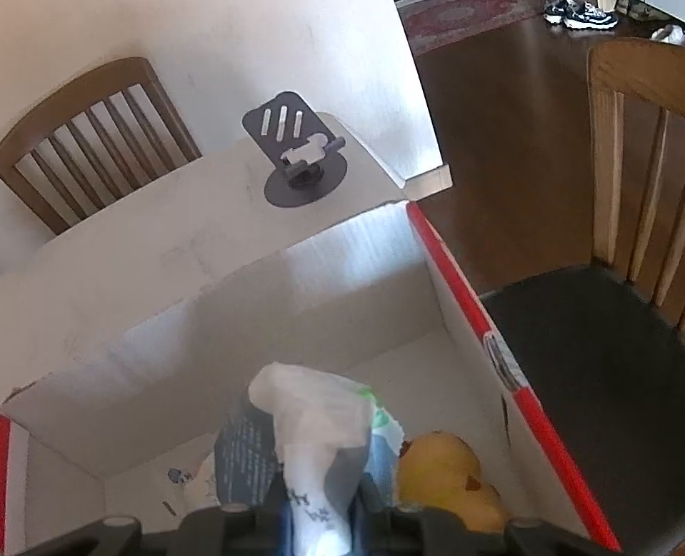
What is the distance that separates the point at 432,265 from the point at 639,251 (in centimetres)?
51.4

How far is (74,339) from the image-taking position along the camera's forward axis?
47.2cm

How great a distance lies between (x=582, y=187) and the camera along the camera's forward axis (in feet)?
4.679

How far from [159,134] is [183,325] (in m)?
1.027

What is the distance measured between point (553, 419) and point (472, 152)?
48.56 inches

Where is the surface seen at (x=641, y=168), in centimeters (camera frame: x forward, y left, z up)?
(141.8, -90.4, 36.6)

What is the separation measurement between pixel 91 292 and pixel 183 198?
142 mm

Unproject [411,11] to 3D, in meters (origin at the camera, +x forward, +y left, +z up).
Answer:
(2.581, -0.369, 1.446)

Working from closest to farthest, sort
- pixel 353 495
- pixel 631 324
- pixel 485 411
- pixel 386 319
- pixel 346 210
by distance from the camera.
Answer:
pixel 353 495 → pixel 485 411 → pixel 386 319 → pixel 346 210 → pixel 631 324

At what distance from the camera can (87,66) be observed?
1053 millimetres

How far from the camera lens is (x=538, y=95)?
1778 millimetres

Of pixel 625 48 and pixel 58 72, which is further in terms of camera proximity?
pixel 58 72

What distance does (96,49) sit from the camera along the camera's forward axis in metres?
1.037

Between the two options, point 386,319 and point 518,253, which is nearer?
point 386,319

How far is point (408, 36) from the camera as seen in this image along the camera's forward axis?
7.754ft

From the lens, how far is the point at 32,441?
0.289m

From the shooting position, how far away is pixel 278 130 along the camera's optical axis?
17.90 inches

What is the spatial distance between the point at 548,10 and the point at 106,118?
201.4 centimetres

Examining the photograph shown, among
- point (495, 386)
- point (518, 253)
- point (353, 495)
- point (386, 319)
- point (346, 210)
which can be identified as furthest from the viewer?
point (518, 253)

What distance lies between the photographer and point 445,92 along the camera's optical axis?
1947 millimetres

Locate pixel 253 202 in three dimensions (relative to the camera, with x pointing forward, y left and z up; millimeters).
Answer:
(509, 86, 75)

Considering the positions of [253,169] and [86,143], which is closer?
[253,169]

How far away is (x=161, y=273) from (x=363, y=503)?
42.5 cm
